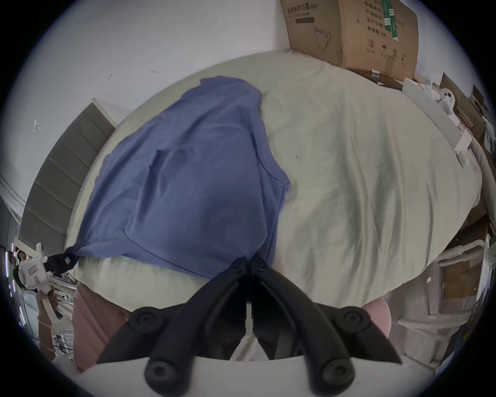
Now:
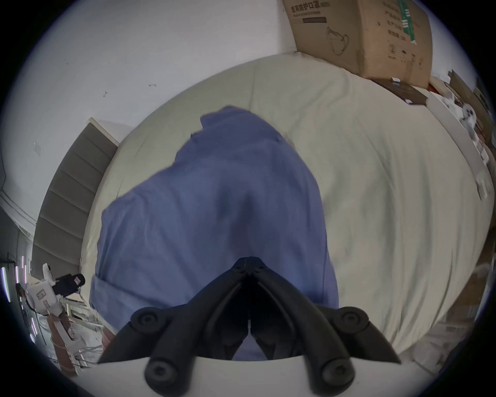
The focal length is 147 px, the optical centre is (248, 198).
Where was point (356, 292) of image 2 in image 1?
[313, 191]
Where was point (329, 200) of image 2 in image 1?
[284, 128]
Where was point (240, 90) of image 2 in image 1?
[231, 75]
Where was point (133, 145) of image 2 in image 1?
[131, 122]
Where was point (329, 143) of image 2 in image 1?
[291, 100]
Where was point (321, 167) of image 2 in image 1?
[281, 112]
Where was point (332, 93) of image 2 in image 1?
[304, 74]
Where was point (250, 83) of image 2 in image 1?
[240, 70]
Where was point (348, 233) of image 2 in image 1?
[300, 146]
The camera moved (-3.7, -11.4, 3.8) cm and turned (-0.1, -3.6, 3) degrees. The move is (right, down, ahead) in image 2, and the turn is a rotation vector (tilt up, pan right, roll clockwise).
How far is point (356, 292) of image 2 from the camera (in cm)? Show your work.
Same point in image 1: (313, 191)
Lens distortion: too large to triangulate
Depth ≈ 10.8 cm
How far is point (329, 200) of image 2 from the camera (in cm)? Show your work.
Same point in image 1: (284, 128)
Lens distortion: too large to triangulate
Depth ≈ 16.4 cm
